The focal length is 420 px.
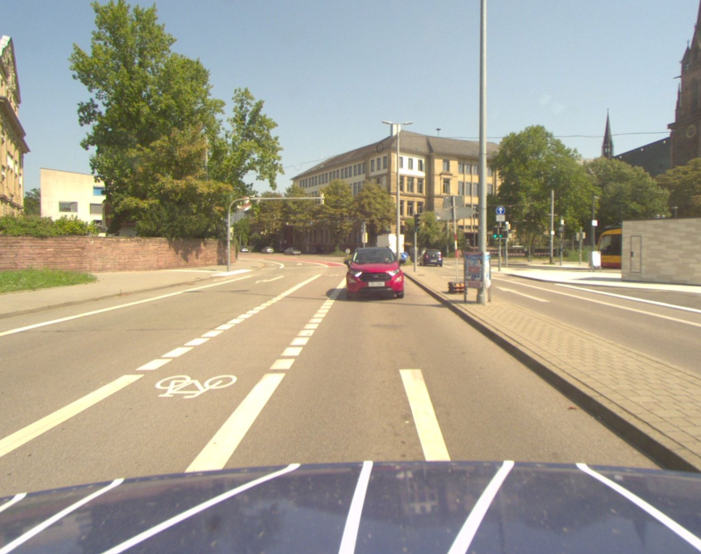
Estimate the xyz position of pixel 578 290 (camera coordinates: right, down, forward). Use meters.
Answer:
(8.75, 0.52, 15.51)

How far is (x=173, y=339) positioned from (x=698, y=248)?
1947 cm

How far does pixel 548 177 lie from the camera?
61458mm

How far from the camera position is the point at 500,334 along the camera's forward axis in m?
7.02

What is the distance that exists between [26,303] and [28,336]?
16.5ft

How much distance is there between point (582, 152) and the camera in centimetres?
6034

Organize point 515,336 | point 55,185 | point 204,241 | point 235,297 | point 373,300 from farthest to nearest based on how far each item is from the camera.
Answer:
point 55,185 > point 204,241 > point 235,297 > point 373,300 > point 515,336

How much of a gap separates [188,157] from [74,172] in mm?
59072

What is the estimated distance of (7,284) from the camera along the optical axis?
16.5 metres

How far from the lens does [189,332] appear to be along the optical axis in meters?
9.00

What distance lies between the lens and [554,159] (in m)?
60.9

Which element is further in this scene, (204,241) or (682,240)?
(204,241)

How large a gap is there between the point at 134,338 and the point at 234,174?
31.0m

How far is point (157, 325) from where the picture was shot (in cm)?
992

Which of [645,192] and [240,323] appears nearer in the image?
[240,323]

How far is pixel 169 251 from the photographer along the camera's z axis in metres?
31.0

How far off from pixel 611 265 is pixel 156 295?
3000 cm

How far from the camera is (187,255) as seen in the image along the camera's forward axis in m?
32.7

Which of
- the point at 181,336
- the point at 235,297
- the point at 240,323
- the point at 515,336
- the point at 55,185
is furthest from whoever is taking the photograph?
the point at 55,185

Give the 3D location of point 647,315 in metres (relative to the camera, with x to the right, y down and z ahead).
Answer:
(7.30, 0.93, 9.88)

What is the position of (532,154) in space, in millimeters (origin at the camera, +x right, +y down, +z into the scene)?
(28419, -18919, 62051)

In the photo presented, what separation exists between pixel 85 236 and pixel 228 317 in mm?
20583

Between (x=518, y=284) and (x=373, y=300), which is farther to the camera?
(x=518, y=284)
